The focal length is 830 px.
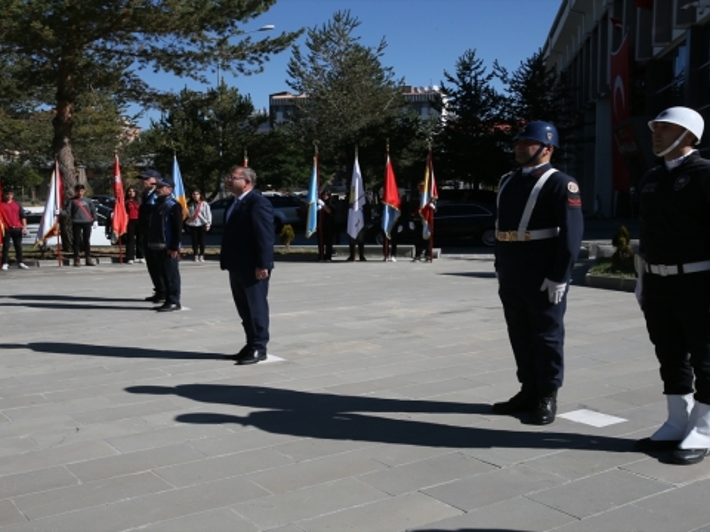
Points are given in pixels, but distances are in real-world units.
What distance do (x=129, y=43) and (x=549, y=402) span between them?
59.3 ft

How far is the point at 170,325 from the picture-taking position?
32.6ft

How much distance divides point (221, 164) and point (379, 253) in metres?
20.0

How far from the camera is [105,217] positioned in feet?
89.0

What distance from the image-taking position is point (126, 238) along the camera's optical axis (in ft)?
67.7

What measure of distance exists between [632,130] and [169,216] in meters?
27.0

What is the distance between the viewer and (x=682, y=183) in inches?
176

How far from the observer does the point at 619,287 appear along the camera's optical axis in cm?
1282

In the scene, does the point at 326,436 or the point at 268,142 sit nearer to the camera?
the point at 326,436

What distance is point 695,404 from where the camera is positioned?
4.65 metres

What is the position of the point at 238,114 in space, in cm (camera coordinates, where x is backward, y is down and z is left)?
(-3968, -725, 555)

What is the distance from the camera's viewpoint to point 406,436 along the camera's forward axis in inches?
205

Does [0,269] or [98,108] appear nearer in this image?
[0,269]

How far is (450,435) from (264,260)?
117 inches

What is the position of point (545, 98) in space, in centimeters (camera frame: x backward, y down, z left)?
(-4069, -824, -933)

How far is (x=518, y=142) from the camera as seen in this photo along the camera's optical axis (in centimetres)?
530

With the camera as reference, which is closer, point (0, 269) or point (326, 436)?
point (326, 436)

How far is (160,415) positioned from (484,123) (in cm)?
3535

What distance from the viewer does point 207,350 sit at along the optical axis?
326 inches

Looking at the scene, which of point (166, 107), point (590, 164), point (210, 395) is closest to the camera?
point (210, 395)

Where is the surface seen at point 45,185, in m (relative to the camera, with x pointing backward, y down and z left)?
(-75.41, -7.32, 28.13)

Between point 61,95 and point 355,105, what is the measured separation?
94.2 feet

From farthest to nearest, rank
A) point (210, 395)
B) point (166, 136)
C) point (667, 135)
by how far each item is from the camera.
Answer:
1. point (166, 136)
2. point (210, 395)
3. point (667, 135)
